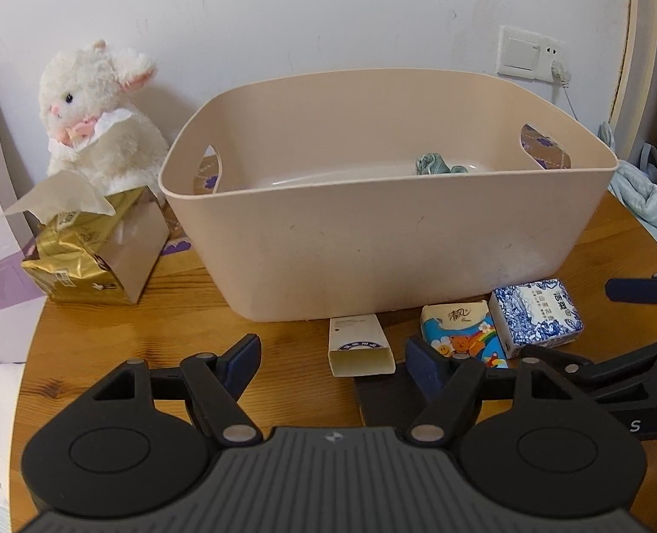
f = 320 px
<question>need distance the bench located at column 120, row 340 to the cream box located at column 360, row 345</question>
<answer>approximately 7.9 in</answer>
<question>Which one is less deep in the scene, the bin located at column 389, row 241 or point column 238, row 175?</question>
<answer>the bin located at column 389, row 241</answer>
<question>So how far away from us is the cream box located at column 360, row 345 in this picture?</question>
<answer>approximately 6.2 in</answer>
